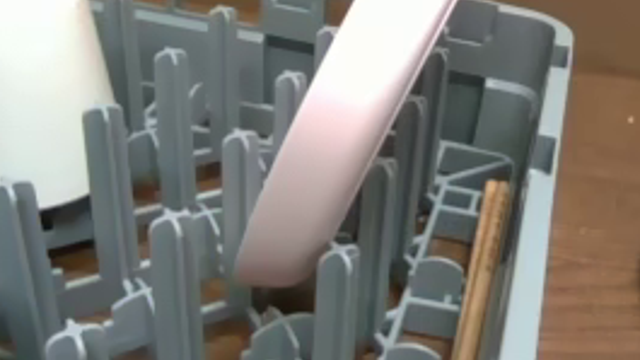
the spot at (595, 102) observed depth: 54cm
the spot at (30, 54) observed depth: 32cm
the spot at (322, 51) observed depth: 44cm
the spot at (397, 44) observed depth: 21cm
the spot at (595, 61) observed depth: 58cm
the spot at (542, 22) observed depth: 39cm
